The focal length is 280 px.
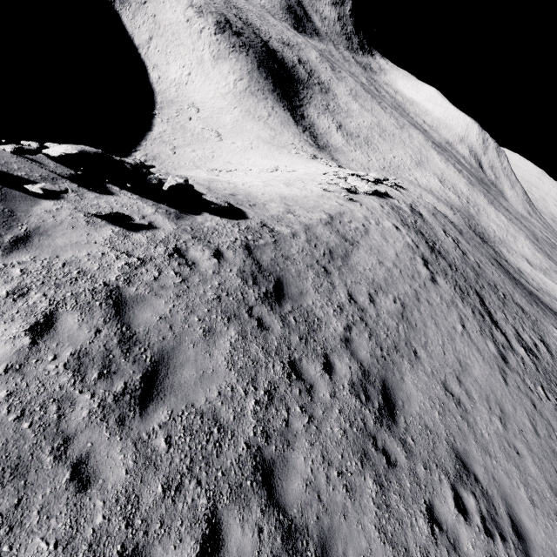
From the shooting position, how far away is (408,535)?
17.4 ft

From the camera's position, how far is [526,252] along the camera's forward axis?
246 feet

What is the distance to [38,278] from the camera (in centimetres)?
517

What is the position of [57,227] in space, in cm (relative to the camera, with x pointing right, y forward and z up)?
(-509, 640, 117)

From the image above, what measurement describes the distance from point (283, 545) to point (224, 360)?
9.93 feet

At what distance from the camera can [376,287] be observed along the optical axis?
10969 millimetres

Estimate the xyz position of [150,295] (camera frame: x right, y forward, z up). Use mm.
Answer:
(-2661, 5812, -354)

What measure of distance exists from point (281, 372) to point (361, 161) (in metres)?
78.4

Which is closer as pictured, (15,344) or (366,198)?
(15,344)

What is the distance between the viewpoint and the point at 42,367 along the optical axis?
163 inches

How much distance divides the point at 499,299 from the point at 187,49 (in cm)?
7444

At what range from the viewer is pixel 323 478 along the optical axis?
5.18 m

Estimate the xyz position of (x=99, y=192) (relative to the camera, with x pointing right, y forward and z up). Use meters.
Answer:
(-5.22, 8.12, 2.50)

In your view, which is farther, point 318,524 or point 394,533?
point 394,533

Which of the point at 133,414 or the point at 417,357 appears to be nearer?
the point at 133,414

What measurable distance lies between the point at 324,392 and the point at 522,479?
22.7 feet

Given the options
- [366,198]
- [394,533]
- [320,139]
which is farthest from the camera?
[320,139]

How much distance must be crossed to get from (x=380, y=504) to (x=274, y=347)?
364 cm

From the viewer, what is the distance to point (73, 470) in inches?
143

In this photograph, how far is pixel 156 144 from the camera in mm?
45812

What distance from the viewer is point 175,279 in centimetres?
638

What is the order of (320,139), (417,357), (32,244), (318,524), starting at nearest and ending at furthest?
(318,524), (32,244), (417,357), (320,139)

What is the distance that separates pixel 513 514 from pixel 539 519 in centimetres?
110
